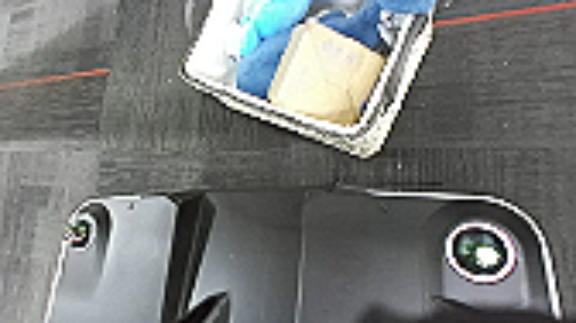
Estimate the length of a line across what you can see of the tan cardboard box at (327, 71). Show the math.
Real size ≈ 12.5 cm
Opposite edges: (309, 115), (342, 39)
Apparent size = √((342 - 309)² + (115 - 39)²) = 83 px
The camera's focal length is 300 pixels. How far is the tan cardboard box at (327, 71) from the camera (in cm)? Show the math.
Distance = focal length × real size / apparent size = 300 × 12.5 / 83 = 45.2 cm
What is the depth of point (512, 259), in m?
0.261
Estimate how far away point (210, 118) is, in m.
0.756
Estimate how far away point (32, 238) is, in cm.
95.0
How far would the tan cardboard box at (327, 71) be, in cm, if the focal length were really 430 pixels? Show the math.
Distance = focal length × real size / apparent size = 430 × 12.5 / 83 = 64.8 cm
